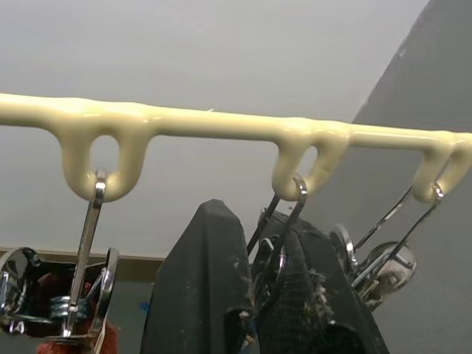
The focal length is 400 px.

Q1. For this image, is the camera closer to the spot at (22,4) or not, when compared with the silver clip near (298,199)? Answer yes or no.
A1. no

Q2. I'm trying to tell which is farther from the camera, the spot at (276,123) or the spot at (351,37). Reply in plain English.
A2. It would be the spot at (351,37).

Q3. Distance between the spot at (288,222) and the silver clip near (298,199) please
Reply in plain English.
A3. Somewhere around 0.009 m.

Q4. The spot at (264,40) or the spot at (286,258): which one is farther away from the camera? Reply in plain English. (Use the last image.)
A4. The spot at (264,40), by depth.

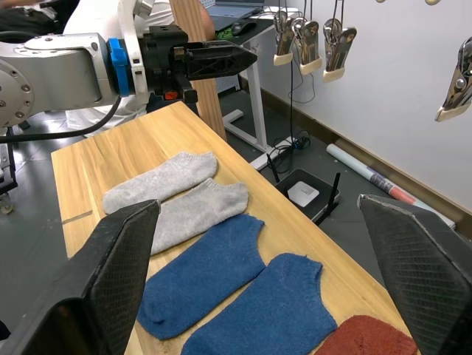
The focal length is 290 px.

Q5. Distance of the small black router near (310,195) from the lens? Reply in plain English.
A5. I'd estimate 1.176 m.

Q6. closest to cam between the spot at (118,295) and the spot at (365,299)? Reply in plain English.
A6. The spot at (118,295), by the look of it.

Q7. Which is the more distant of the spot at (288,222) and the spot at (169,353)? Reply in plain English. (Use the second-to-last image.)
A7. The farther one is the spot at (288,222).

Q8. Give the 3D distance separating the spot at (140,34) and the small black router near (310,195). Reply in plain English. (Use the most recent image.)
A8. Somewhere around 1.018 m.

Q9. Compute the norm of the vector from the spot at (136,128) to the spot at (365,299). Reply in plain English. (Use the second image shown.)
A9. It's about 0.523 m.

